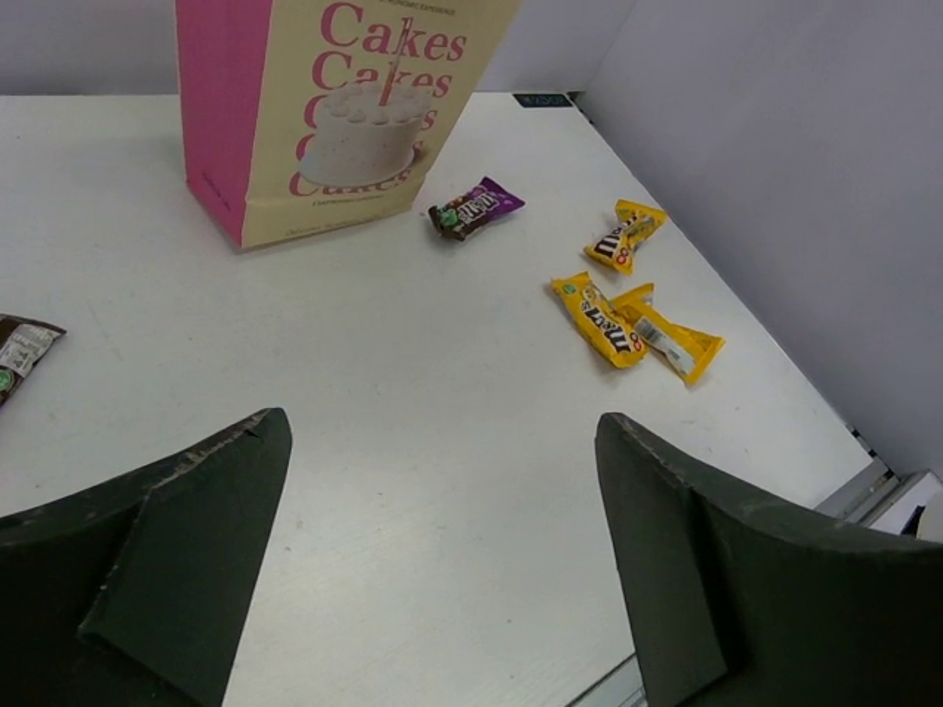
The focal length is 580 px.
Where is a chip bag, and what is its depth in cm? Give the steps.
Location: (688, 349)
Edge pixels: (633, 290), (708, 365)
Size in pixels = √((708 - 633)² + (365 - 290)²) = 106 px
Actual size ≈ 11.9 cm
Depth = focal length · actual size / size in pixels = 580 · 11.9 / 106 = 65.1 cm
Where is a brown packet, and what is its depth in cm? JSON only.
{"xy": [27, 339], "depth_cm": 41.9}
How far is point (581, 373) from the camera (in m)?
0.609
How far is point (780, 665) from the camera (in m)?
0.067
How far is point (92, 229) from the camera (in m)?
0.502
